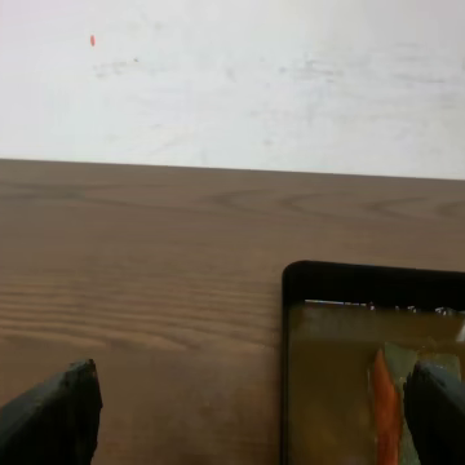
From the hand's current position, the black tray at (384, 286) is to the right.
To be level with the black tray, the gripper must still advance 9.1 in.
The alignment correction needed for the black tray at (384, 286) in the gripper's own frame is 4.4 in right and 4.9 in down.
